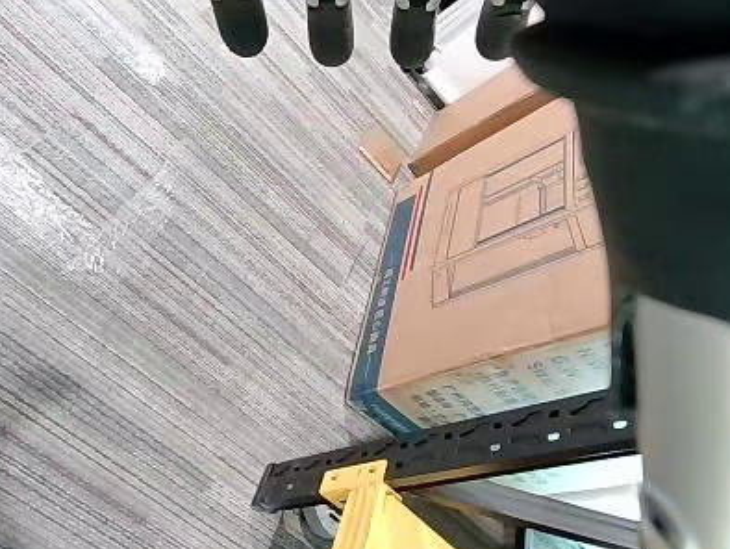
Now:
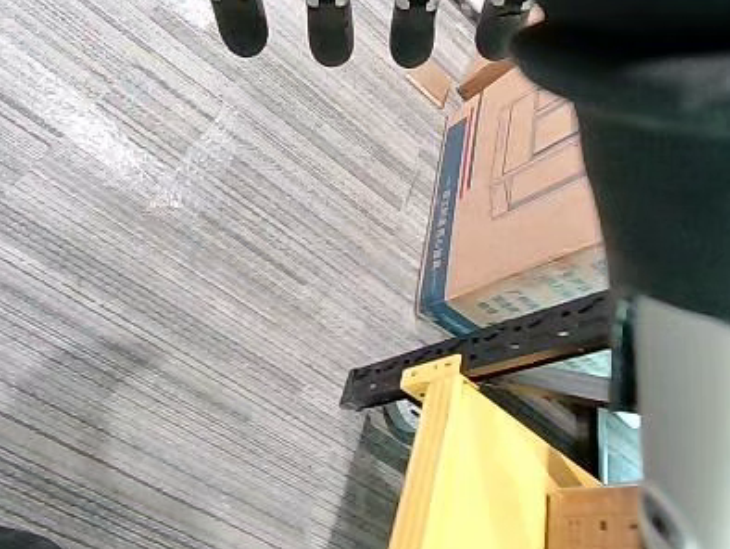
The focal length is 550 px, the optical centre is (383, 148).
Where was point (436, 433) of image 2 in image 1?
[354, 546]
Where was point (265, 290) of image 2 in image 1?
[184, 370]
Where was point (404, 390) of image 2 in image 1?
[323, 495]
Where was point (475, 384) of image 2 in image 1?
[399, 495]
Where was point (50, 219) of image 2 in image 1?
out of view
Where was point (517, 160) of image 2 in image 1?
[462, 246]
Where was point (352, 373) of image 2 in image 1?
[270, 469]
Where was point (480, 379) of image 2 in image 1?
[405, 489]
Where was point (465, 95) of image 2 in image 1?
[416, 172]
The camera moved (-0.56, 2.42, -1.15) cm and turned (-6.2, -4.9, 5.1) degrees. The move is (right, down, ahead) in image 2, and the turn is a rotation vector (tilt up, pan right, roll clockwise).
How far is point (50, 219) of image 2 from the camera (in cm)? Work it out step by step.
Same point in image 1: out of view, so can't triangulate
Depth by eye ≈ 58.2 cm
